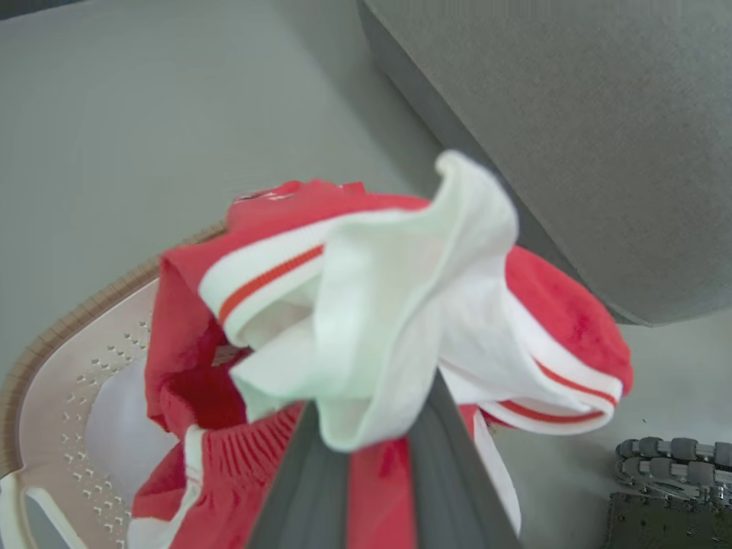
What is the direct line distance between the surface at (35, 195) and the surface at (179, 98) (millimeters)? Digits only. 201
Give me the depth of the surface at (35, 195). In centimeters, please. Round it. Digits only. 38
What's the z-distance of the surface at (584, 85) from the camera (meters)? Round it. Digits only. 0.29
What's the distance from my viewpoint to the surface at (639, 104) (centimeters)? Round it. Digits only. 28
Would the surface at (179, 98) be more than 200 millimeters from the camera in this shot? yes
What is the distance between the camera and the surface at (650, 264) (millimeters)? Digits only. 320
